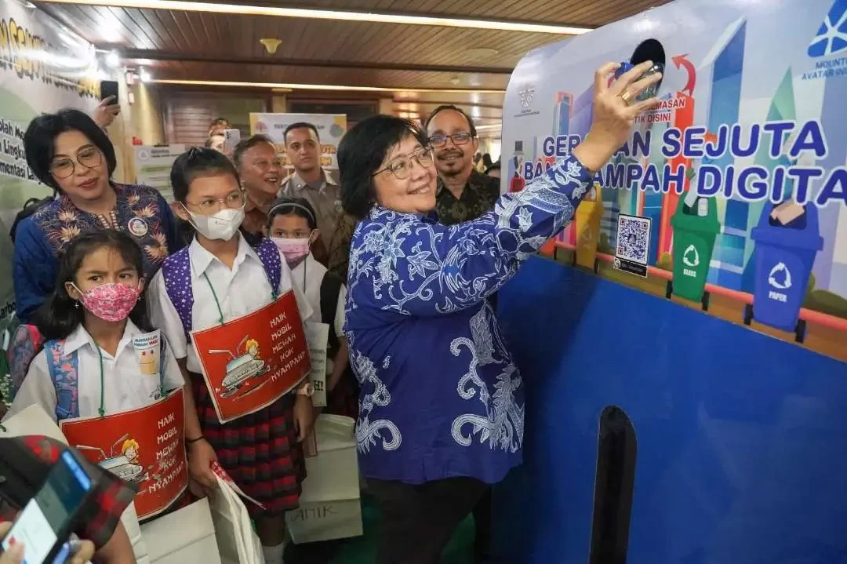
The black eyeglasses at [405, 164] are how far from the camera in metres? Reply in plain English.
The z-distance from the camera to the black eyeglasses at [405, 164] is 1.48 meters.
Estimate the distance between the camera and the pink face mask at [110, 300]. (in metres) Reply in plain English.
Looking through the camera, the pink face mask at [110, 300] is about 1.62 meters away.
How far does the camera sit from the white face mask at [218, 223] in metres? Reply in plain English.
The z-distance from the camera to the white face mask at [218, 223] is 1.76 meters.
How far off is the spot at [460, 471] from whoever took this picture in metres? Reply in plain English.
In camera coordinates, the spot at [460, 471] has a depth of 1.46 meters.
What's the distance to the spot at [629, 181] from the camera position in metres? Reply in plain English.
From where the picture was taken, the spot at [629, 181] is about 1.34 meters away.
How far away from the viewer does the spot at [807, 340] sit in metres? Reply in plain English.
The distance from the camera to the spot at [807, 340] is 1.05 meters.
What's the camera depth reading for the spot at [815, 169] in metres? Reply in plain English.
Looking through the camera, the spot at [815, 169] is about 1.04 meters away.
